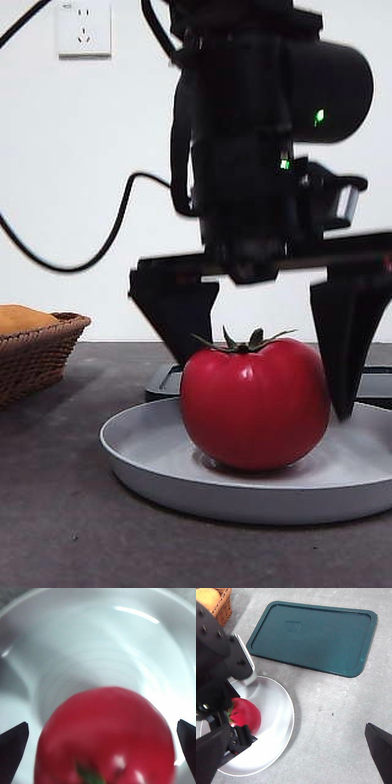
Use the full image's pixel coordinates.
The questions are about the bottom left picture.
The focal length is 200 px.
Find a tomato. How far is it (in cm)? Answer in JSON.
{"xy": [104, 737], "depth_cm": 9.0}
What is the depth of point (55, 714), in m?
0.109
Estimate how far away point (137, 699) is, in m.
0.118
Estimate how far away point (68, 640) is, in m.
0.136
